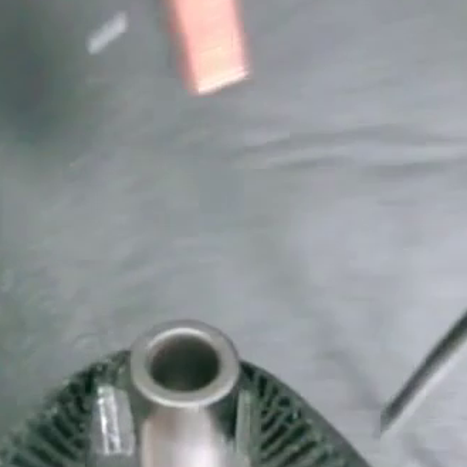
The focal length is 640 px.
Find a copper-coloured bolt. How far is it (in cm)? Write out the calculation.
Position in the image: (200, 12)
Endpoints: (168, 19), (238, 8)
Apparent span = √((238 - 168)² + (19 - 8)²) = 71 px
Real span ≈ 1.6 cm
Distance from the camera = focal length × real span / apparent span = 640 × 1.6 / 71 = 14.4 cm
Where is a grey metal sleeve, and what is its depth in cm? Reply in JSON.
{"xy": [179, 442], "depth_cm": 11.7}
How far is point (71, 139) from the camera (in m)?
0.16
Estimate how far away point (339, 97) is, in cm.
15.6
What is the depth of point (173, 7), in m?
0.14
